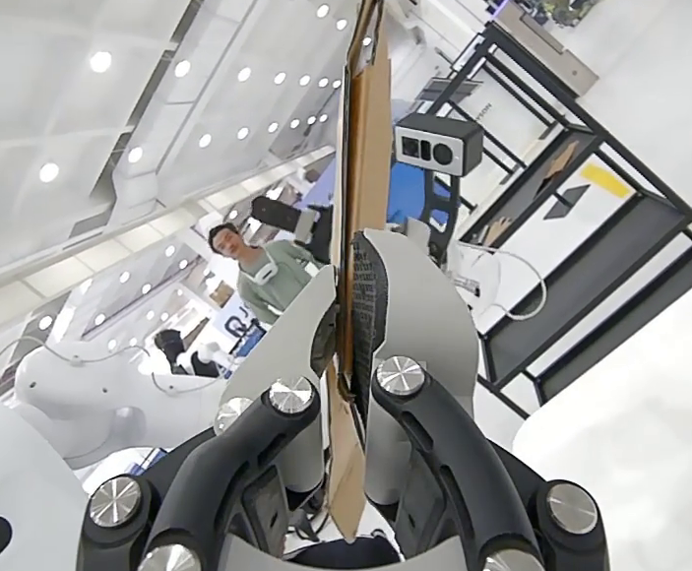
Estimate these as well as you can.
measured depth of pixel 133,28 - 4.12 metres
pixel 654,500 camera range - 0.45 metres
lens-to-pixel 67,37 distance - 3.71 metres
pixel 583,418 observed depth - 0.61 metres
